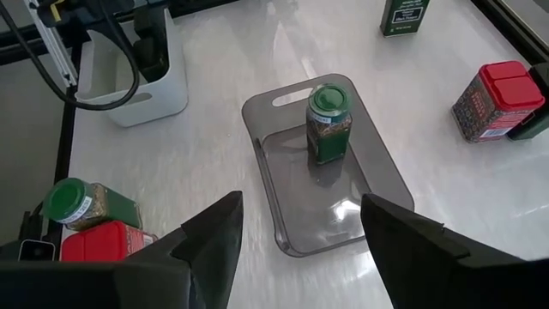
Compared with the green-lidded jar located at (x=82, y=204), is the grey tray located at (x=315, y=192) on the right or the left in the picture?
right
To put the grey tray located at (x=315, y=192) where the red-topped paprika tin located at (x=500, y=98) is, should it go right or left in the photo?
right
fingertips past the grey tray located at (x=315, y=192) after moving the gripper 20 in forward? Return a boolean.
true
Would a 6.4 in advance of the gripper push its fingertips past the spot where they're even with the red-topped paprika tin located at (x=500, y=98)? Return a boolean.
false
